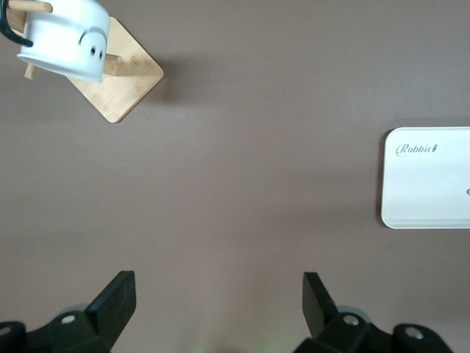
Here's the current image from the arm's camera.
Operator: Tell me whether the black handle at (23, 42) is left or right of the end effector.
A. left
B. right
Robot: A
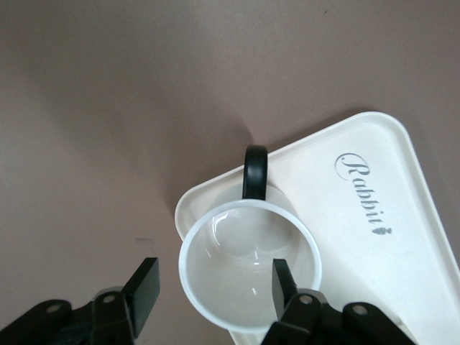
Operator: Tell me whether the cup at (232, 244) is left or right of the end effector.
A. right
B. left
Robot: A
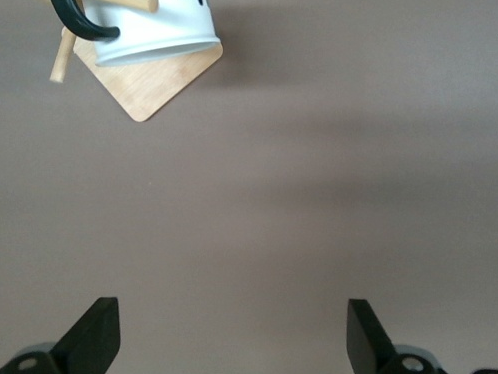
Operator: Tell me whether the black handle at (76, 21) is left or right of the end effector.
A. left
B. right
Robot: A
